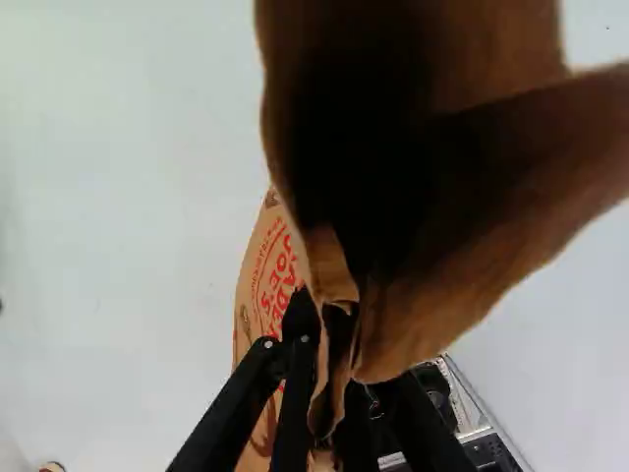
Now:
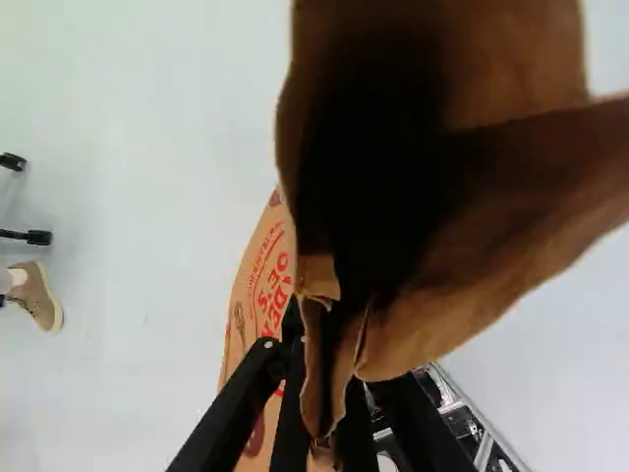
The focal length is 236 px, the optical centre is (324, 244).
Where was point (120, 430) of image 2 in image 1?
[93, 421]
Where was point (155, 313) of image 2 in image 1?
[104, 301]
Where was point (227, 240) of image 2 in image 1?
[182, 208]
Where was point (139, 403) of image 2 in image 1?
[107, 396]
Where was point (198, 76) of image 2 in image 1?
out of view
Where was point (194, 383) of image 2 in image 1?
[166, 376]
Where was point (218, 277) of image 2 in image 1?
[177, 257]
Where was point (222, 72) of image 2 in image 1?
out of view
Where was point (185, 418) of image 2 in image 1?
[162, 409]
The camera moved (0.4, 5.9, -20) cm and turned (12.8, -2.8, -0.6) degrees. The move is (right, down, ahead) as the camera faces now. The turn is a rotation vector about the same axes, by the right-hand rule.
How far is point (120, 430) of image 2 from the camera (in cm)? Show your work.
Same point in image 1: (93, 421)
Lens distortion: too large to triangulate
Depth by eye ~ 85.8 cm
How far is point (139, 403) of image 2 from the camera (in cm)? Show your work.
Same point in image 1: (107, 396)
Lens distortion: too large to triangulate
Depth by eye ~ 85.5 cm
